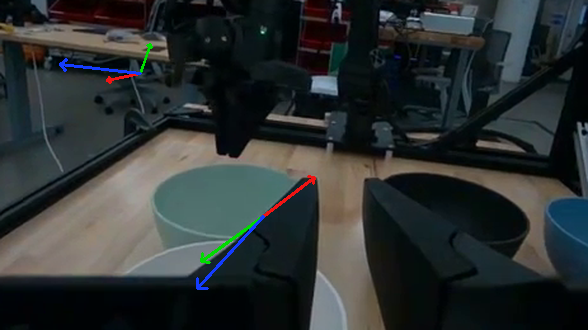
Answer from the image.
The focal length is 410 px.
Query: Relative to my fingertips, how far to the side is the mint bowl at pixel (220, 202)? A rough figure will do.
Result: 11 cm left
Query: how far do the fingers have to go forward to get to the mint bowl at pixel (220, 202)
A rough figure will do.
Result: 30 cm
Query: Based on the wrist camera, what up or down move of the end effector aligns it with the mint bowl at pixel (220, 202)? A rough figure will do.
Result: 17 cm down
